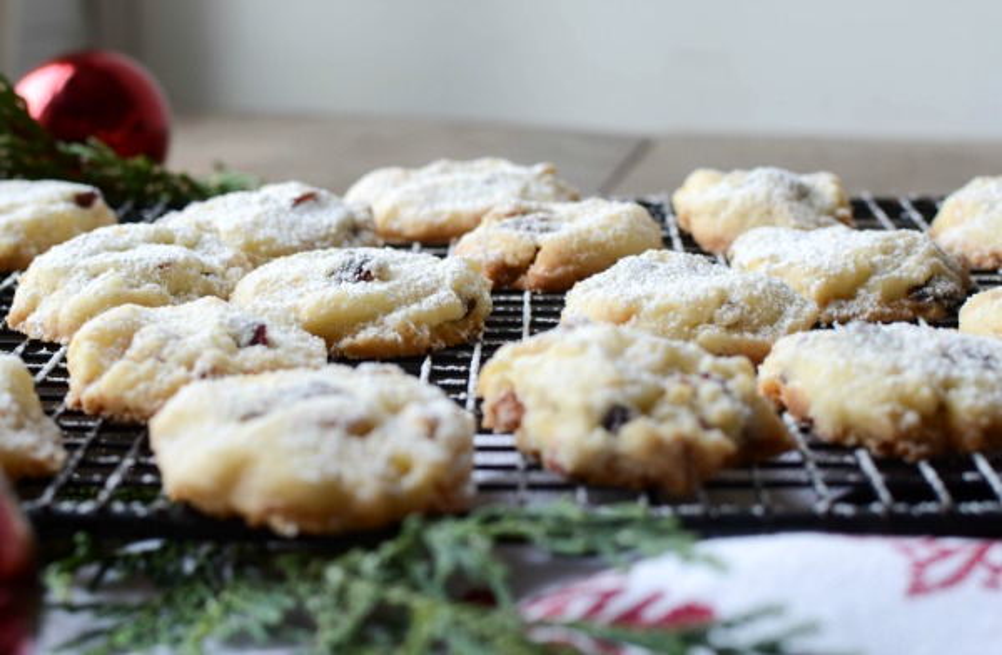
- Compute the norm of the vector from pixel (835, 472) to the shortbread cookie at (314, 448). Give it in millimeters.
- Around 115 millimeters.
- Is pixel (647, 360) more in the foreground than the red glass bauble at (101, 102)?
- Yes.
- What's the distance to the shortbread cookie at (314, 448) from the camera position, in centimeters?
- Around 42.3 centimeters.
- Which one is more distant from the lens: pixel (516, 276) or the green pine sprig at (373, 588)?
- Looks like pixel (516, 276).
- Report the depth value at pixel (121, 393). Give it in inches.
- It's roughly 18.5 inches from the lens.
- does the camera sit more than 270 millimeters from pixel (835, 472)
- Yes.
